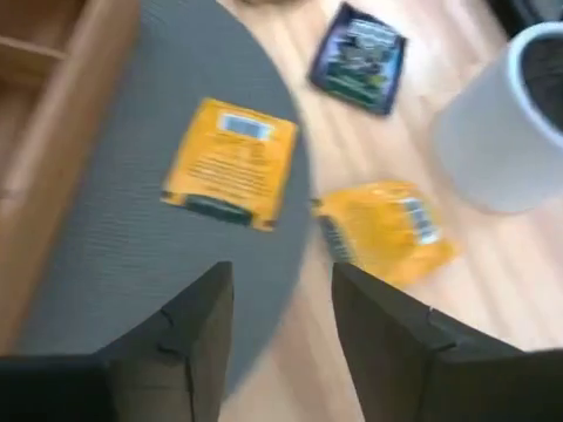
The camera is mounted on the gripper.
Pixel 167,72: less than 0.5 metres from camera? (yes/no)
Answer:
Yes
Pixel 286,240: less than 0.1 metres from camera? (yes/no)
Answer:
No
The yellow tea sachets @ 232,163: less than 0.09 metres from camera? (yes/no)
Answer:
No
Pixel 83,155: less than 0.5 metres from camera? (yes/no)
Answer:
Yes
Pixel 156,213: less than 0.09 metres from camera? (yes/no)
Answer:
No
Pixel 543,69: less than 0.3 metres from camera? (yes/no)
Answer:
Yes
